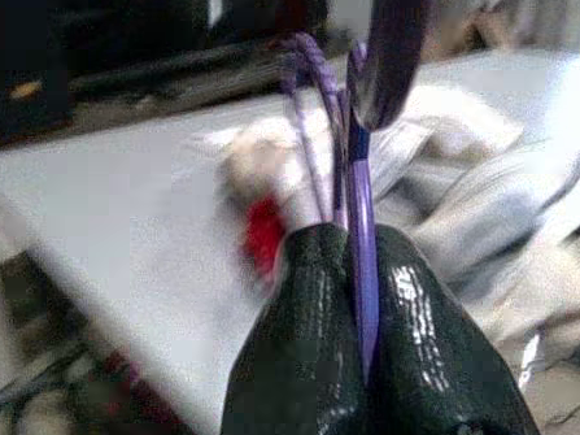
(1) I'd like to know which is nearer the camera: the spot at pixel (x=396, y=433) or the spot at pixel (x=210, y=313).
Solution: the spot at pixel (x=396, y=433)
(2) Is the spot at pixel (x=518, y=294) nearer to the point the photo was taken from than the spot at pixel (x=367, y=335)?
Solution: nope
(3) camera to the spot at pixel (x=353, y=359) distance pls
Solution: About 6 cm.
